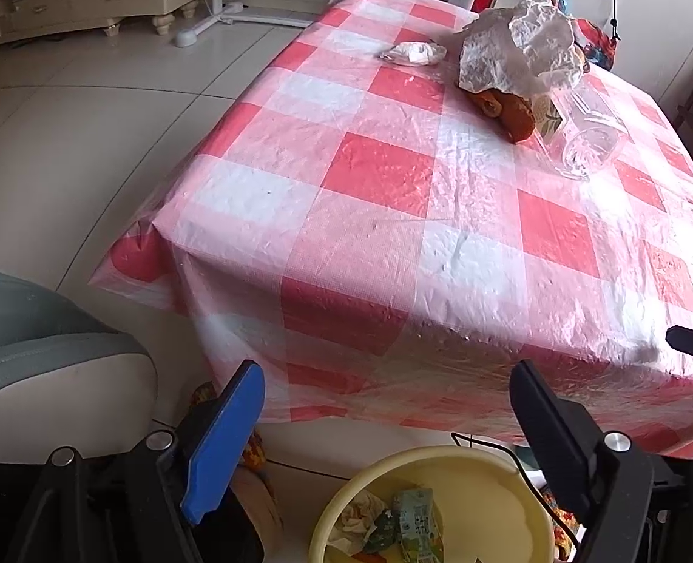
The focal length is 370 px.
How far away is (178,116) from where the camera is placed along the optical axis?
33.65 inches

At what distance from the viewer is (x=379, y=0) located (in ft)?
1.208

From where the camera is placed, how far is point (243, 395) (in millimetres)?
101

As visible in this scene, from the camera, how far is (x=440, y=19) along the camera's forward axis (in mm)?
368

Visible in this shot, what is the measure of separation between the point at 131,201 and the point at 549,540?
2.894 ft

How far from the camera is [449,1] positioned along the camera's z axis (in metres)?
0.910

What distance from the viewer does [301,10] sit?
1277mm

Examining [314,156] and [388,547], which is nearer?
[314,156]

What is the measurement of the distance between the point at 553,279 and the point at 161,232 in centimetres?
20.0

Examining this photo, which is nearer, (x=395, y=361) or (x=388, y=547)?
(x=395, y=361)

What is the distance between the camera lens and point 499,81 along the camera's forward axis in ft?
0.775

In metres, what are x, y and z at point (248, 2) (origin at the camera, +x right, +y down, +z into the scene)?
(-0.470, -1.211, 1.273)

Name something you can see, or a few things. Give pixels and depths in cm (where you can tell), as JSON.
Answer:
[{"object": "glossy tablecloth", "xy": [448, 212], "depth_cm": 19.1}, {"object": "floor tiles", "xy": [54, 127]}]

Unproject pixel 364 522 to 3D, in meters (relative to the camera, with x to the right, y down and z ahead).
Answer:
(0.016, 0.322, 0.424)

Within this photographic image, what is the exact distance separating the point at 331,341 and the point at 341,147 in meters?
0.110

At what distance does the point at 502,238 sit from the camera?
187 millimetres

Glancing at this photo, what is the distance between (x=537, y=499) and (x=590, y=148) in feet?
0.998

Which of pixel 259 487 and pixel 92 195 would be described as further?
pixel 92 195
